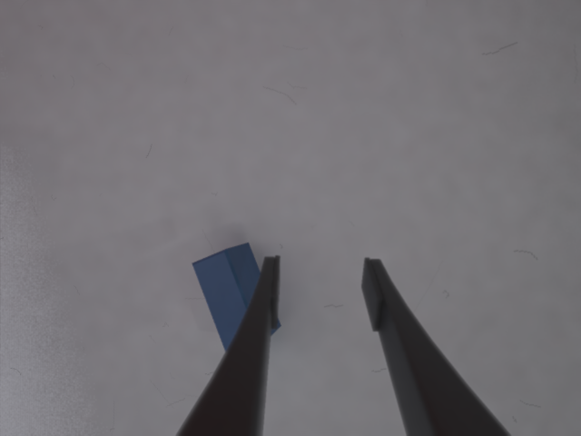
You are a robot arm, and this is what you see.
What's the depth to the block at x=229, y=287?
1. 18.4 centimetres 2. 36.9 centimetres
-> 1.
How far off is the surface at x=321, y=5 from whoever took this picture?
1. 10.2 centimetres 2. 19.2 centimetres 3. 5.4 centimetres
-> 2.
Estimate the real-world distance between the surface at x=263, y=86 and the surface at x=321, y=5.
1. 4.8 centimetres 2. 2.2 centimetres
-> 1.
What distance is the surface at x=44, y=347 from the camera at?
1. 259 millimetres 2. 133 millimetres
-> 1.
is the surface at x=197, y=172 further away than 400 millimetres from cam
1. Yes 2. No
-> 2.
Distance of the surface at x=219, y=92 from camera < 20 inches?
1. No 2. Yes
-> 2.
